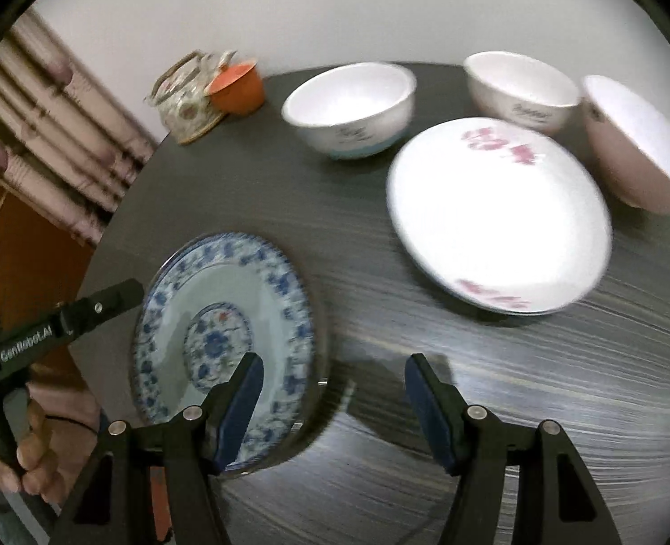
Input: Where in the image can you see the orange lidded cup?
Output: x=240, y=90
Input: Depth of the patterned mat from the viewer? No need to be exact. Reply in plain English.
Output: The camera can't see the patterned mat from here.
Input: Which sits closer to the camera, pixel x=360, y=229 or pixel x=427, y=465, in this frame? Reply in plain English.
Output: Comparing pixel x=360, y=229 with pixel x=427, y=465, the nearer to the camera is pixel x=427, y=465.
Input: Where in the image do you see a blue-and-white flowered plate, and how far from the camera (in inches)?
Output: x=227, y=305, 8 inches
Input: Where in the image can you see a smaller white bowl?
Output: x=520, y=88
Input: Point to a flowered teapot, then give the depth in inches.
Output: x=182, y=99, 12 inches
